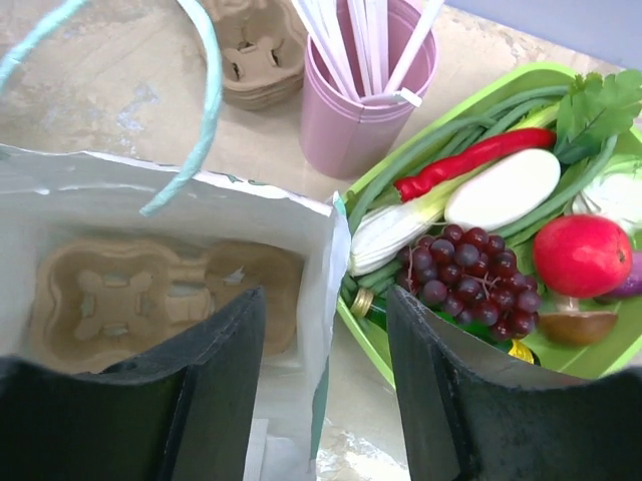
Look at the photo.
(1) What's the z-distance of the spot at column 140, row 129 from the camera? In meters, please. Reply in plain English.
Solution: In camera coordinates, the spot at column 140, row 129 has a depth of 0.430 m.
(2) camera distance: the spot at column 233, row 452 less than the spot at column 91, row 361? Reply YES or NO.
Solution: YES
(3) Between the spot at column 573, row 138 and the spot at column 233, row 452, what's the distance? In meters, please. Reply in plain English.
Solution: A straight line from the spot at column 573, row 138 to the spot at column 233, row 452 would be 0.432 m long.
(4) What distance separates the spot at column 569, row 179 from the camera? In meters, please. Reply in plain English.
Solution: The depth of the spot at column 569, row 179 is 0.397 m.
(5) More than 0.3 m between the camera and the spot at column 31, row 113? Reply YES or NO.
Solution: YES
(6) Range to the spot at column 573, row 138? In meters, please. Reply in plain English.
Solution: The distance from the camera to the spot at column 573, row 138 is 0.395 m.
